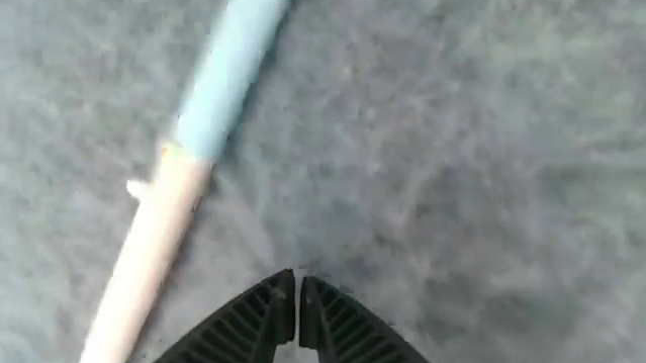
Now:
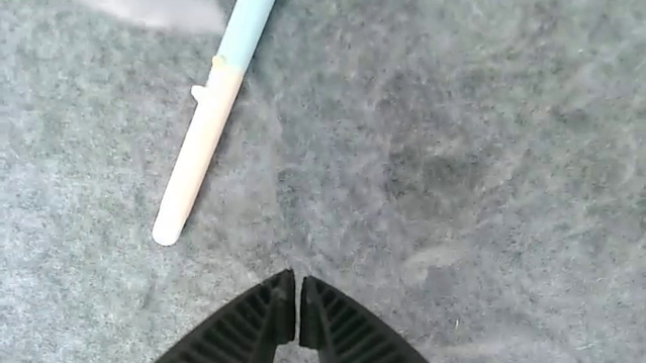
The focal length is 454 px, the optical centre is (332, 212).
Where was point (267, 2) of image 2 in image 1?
[249, 63]
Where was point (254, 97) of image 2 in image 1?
[228, 196]
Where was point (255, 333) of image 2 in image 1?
on the gripper
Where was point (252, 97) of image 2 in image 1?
[226, 196]
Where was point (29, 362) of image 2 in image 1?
out of view
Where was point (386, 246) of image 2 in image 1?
out of view
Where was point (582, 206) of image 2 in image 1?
out of view
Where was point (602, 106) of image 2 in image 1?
out of view
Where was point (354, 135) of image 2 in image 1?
[376, 255]
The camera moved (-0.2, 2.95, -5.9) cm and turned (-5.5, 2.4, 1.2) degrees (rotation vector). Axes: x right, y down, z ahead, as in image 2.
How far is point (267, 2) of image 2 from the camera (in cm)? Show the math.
Match in image 1: (249, 63)
Lens distortion: small
Corrected for the turn = (249, 63) rotated by (5.5, -2.4, -1.2) degrees = (222, 13)
Shift in x = 222 - 267 = -45 px
Pixels from centre = 222 - 332 = -110 px
Depth = (focal length · move right - pixels from centre · move ahead) / shift = (454 · (-0.2) - (-110) · (-5.9)) / (-45) = (-90.8 - 649) / (-45) = -739.8 / (-45) = 16.4 cm
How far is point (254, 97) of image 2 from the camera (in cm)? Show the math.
Match in image 1: (228, 196)
Lens distortion: small
Corrected for the turn = (228, 196) rotated by (5.5, -2.4, -1.2) degrees = (206, 154)
Shift in y = 154 - 97 = 57 px
Pixels from centre = 154 - 212 = -58 px
Depth = (focal length · move down - pixels from centre · move ahead) / shift = (454 · 2.95 - (-58) · (-5.9)) / 57 = (1339.3 - 342.2) / 57 = 997.1 / 57 = 17.5 cm
